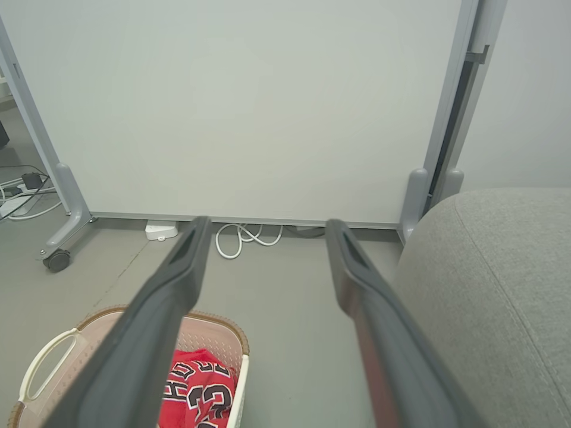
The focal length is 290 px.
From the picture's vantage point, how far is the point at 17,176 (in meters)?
1.248

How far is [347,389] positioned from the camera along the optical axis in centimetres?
51.3

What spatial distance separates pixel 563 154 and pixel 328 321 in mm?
625

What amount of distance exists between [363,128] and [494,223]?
14.61 inches

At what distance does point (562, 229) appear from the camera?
305mm

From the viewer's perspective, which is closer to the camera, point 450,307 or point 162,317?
point 162,317

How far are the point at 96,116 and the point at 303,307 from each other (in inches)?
26.88

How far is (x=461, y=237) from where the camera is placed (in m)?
0.349

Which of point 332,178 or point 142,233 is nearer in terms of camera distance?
point 332,178

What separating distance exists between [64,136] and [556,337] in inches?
38.71

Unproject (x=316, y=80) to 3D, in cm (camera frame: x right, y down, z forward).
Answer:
(6.2, -27.6, 60.0)

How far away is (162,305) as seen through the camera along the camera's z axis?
0.230ft

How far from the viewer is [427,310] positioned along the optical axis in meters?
0.358

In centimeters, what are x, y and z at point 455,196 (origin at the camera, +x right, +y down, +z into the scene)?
(24.4, -2.5, 42.5)

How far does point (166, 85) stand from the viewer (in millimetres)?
630

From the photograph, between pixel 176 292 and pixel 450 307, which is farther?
pixel 450 307

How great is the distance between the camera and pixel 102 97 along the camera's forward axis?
65.9cm
